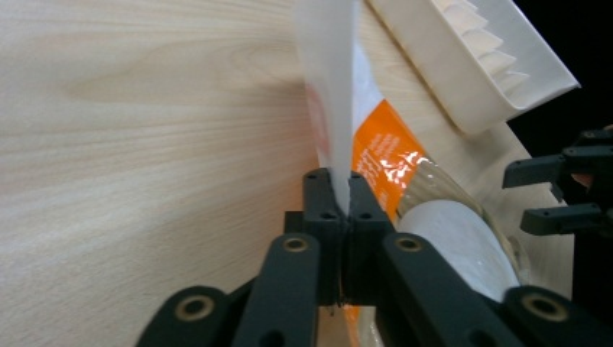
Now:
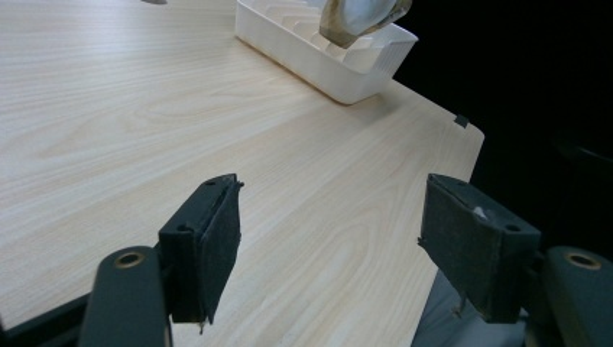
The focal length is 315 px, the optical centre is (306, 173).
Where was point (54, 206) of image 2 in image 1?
[68, 219]
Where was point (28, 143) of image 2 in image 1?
[53, 58]
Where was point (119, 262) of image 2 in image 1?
on the gripper
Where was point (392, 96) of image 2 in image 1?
[498, 134]
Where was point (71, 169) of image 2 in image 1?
[117, 139]
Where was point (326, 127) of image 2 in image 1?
[444, 162]
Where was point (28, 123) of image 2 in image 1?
[63, 16]
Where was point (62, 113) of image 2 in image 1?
[125, 17]
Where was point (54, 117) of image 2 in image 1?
[110, 20]
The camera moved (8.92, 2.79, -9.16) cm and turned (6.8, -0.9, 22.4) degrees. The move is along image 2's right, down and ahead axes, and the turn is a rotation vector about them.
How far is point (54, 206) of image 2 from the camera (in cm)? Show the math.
Same point in image 1: (68, 219)
Lens distortion: small
Without the rotation = (68, 219) rotated by (-6.8, 0.9, -22.4) degrees = (110, 347)
Shift in y = 347 - 206 = 141 px
Pixels from centre = 347 - 173 = 174 px
Depth = (focal length * move down - pixels from centre * move ahead) / shift = (315 * 2.79 - 174 * (-9.16)) / 141 = (878.85 - (-1593.84)) / 141 = 2472.69 / 141 = 17.5 cm
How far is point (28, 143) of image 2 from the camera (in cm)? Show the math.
Same point in image 1: (53, 58)
Lens distortion: small
Without the rotation = (53, 58) rotated by (-6.8, 0.9, -22.4) degrees = (48, 199)
Shift in y = 199 - 143 = 56 px
Pixels from centre = 199 - 173 = 26 px
Depth = (focal length * move down - pixels from centre * move ahead) / shift = (315 * 2.79 - 26 * (-9.16)) / 56 = (878.85 - (-238.16)) / 56 = 1117.01 / 56 = 19.9 cm
